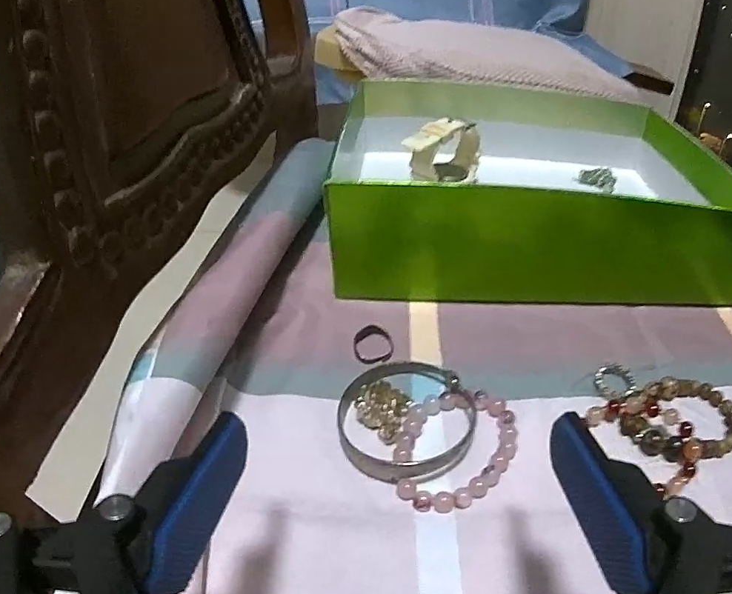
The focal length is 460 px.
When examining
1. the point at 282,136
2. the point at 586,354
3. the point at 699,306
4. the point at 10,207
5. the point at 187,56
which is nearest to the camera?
the point at 10,207

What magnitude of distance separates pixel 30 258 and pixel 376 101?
1.041 ft

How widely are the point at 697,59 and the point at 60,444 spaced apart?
1.428 meters

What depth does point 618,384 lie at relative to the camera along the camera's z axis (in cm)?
20.1

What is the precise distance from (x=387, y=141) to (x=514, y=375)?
0.847 ft

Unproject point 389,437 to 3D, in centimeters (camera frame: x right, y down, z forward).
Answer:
(0.9, 5.9, 18.4)

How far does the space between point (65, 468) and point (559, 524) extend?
18.2 cm

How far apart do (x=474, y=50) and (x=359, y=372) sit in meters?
0.402

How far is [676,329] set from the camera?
0.226m

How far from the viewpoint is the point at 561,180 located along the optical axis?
1.176 ft

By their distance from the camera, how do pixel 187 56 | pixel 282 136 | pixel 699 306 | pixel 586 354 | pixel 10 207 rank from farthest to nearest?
pixel 282 136
pixel 699 306
pixel 586 354
pixel 187 56
pixel 10 207

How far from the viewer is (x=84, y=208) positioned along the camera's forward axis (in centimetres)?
13.2

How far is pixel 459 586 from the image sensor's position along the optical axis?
0.135 meters

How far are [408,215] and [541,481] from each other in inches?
5.28

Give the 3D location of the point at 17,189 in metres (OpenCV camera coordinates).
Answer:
(-0.110, -0.033, 0.108)

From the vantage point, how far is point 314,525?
0.155m

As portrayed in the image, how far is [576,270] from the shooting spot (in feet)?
0.748

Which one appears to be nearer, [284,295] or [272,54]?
[284,295]

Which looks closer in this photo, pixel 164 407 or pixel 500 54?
pixel 164 407

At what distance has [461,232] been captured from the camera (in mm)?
217

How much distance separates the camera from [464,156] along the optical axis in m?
0.341

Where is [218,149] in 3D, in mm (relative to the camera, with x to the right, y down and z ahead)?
(-77, -76, 219)

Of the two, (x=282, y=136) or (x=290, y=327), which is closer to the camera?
(x=290, y=327)
